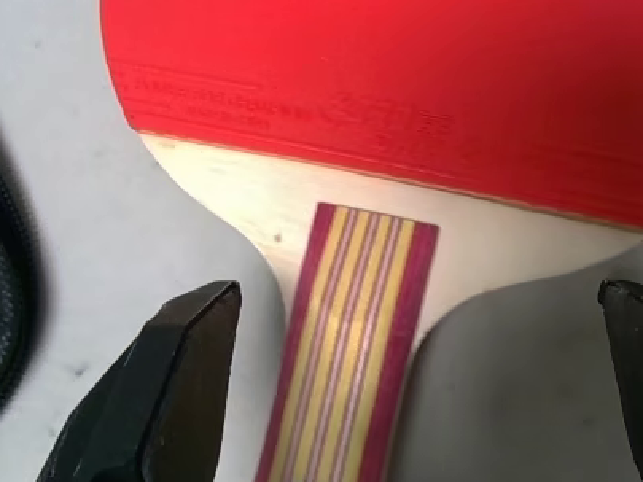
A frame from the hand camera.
I need the depth offset of pixel (x=161, y=10) relative to pixel (x=621, y=108), please. Give it in m. A rough figure will do. Tell me briefly.
Answer: It's 0.02 meters farther away.
Which is nearer in depth, pixel (x=553, y=263) or pixel (x=91, y=315)? Tell me briefly.
Answer: Pixel (x=553, y=263) is closest.
distance from pixel (x=163, y=458) to pixel (x=91, y=315) in m? A rough figure will do. Tell me briefly.
Answer: Looks like 0.08 meters.
In this image, which is closer: pixel (x=581, y=415) or pixel (x=66, y=304)? Tell me briefly.
Answer: Pixel (x=581, y=415).
what is distance of pixel (x=163, y=458) to the camera
Give it in m. A rough figure will do. Tell me briefly.
Answer: Looks like 0.08 meters.
